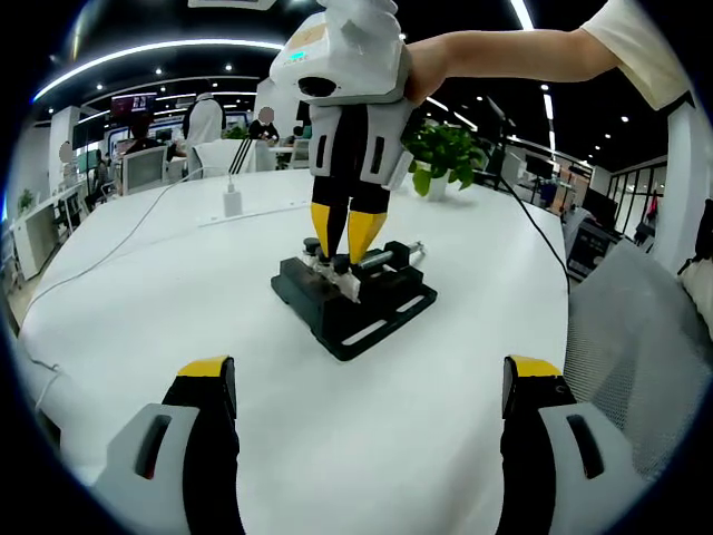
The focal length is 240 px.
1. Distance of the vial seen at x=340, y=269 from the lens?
0.194 m
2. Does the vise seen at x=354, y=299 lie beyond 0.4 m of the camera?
nope
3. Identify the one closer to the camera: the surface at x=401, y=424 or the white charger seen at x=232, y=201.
the surface at x=401, y=424
